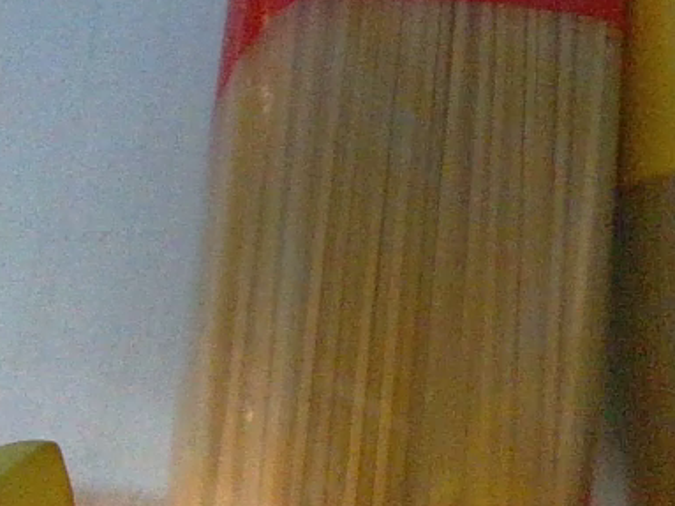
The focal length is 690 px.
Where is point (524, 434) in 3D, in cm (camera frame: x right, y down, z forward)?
(3.1, 3.0, 11.3)

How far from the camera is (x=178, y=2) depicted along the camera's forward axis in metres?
0.166

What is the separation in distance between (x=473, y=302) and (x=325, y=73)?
5.0cm

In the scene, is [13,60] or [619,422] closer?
[619,422]

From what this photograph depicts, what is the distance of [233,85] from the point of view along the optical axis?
5.38 inches

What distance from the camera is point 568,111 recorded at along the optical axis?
0.123m

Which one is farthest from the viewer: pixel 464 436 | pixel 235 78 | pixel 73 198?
pixel 73 198

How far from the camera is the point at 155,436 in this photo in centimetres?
14.8

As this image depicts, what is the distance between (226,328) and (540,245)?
58mm

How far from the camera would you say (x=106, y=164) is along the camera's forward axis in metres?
0.160

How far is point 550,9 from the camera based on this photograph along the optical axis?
4.97 inches

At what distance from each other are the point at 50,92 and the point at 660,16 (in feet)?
0.446

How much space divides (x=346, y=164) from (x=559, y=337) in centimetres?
4.8

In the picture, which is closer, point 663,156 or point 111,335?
point 663,156

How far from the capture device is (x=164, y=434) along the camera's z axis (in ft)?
0.485

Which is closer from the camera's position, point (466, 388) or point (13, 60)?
point (466, 388)

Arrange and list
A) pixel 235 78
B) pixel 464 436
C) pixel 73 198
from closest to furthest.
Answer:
pixel 464 436 → pixel 235 78 → pixel 73 198

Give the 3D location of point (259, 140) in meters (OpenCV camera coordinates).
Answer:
(-0.014, -0.021, 0.131)

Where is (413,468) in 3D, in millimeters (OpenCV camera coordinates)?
(12, 35, 112)

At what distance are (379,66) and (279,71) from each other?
1.9cm

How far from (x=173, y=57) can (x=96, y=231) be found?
0.044m

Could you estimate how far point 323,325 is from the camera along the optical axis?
4.70 inches

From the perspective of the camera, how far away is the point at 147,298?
0.153 m
